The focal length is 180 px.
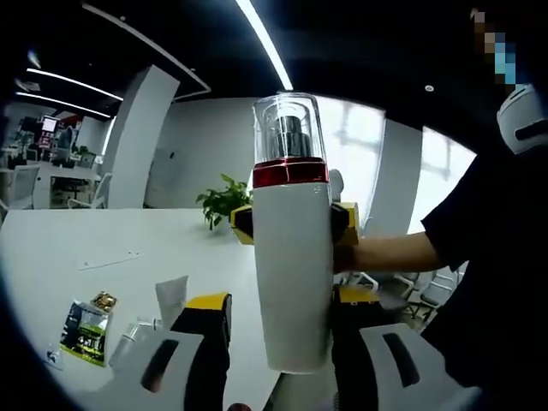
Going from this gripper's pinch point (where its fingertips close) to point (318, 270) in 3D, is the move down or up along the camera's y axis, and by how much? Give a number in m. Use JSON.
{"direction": "up", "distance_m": 0.020}

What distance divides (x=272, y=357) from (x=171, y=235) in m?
0.904

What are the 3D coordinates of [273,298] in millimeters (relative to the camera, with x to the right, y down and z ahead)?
(-2, 45, 80)

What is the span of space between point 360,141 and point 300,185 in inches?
102.77

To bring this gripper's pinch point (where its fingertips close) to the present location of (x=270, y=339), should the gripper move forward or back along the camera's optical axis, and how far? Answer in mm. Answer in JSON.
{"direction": "back", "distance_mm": 43}

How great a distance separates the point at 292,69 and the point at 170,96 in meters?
2.078

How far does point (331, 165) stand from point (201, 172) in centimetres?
209.3

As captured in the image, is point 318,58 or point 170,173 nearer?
point 318,58

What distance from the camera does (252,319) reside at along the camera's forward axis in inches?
16.27

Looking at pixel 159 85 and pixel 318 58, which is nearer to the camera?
pixel 318 58

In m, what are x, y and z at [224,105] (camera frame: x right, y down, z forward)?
(-0.949, -1.795, 2.814)

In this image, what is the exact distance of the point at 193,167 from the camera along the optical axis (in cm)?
289.8

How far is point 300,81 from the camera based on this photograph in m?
2.415

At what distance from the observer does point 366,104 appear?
7.121 feet

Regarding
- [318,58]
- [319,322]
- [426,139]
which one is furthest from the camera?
[426,139]

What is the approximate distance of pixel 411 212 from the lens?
2.040 m

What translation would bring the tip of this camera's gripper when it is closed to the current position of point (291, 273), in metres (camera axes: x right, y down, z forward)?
(0.009, -0.019, -0.045)

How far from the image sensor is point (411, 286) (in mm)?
1462

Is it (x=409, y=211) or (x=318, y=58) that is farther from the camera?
(x=409, y=211)

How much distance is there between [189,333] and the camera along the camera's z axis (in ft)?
0.187

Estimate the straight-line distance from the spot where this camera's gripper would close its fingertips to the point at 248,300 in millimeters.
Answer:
462

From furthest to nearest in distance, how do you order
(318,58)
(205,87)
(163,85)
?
(205,87) > (163,85) > (318,58)

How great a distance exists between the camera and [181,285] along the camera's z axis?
225mm

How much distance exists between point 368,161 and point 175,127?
362.0 cm

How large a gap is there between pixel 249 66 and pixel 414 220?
3.420 m

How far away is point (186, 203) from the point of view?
2927mm

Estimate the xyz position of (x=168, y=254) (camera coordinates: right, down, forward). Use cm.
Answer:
(-43.4, 19.6, 60.8)
